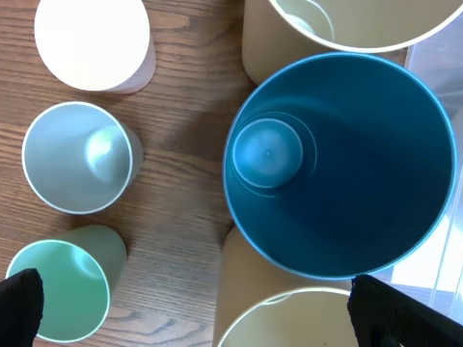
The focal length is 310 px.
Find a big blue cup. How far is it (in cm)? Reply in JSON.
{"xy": [340, 164], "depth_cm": 21.6}
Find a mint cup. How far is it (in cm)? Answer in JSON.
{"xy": [78, 261], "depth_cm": 30.4}
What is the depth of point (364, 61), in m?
0.12
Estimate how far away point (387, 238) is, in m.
0.14
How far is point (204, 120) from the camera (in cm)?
28.7
